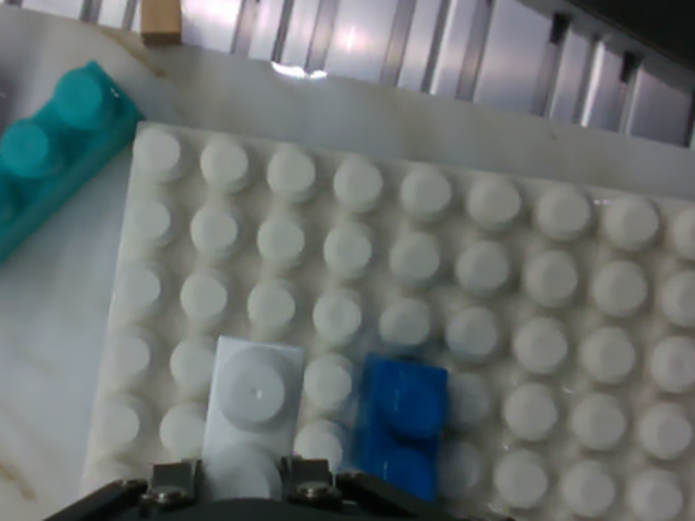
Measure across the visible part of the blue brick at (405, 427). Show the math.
True size: about 3.7 cm
Edges: (357, 421), (442, 433)
Size in pixels = sqrt((442 - 357)^2 + (433 - 421)^2) = 86 px
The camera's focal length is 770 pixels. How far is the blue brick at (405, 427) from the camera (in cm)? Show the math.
Distance = focal length * true size / size in pixels = 770 * 3.7 / 86 = 33.1 cm
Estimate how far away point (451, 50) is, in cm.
40.4
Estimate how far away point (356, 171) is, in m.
0.359
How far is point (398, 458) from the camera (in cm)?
32.7
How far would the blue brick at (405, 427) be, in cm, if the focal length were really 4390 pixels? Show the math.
Distance = focal length * true size / size in pixels = 4390 * 3.7 / 86 = 188.9 cm
